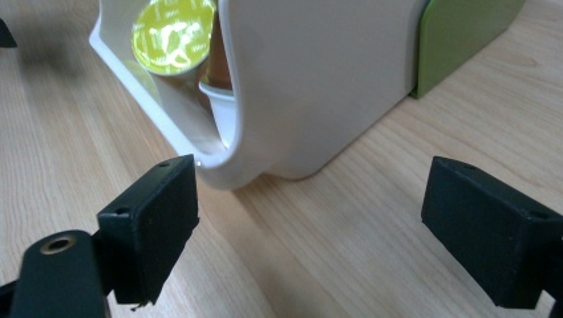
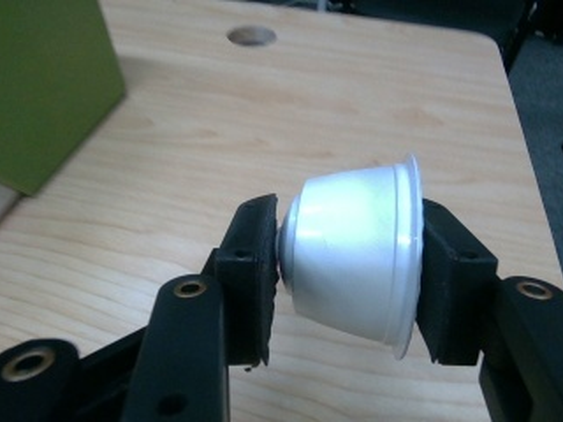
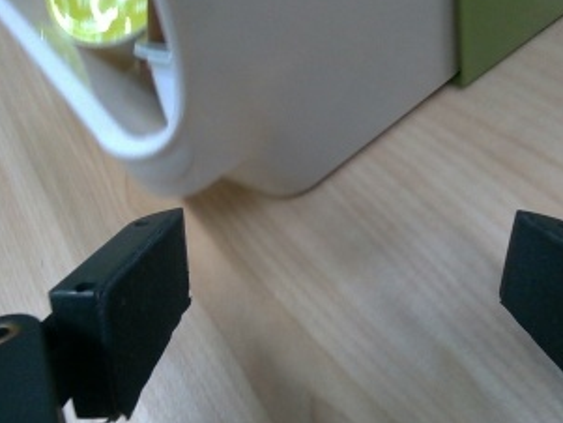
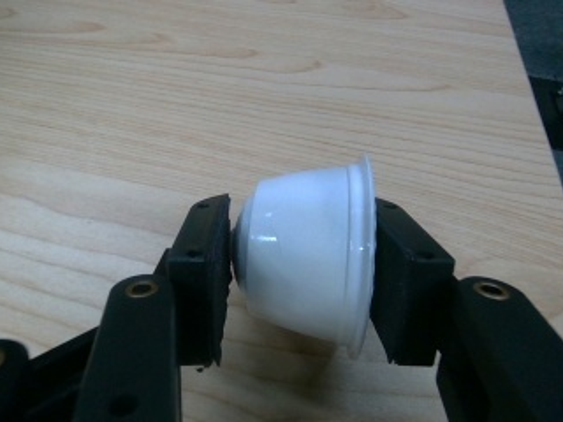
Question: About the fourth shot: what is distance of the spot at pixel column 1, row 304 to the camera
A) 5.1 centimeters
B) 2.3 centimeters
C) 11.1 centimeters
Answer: C)

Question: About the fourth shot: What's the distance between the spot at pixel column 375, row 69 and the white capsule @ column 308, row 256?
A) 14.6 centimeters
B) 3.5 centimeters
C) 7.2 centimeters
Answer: A)

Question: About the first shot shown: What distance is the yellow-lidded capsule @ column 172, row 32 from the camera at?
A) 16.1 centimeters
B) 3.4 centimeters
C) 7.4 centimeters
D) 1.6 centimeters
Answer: A)

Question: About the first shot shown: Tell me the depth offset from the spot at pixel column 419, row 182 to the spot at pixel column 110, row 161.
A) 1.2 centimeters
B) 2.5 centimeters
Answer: B)

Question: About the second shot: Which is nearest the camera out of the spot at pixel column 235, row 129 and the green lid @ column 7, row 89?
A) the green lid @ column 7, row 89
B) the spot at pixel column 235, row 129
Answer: A)

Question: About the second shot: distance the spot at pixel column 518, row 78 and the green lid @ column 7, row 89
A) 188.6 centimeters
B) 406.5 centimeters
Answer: A)

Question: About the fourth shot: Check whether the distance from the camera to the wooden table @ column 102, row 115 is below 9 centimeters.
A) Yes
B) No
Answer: B)

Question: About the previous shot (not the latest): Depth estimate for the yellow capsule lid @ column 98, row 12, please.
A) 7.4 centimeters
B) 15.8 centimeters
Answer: B)

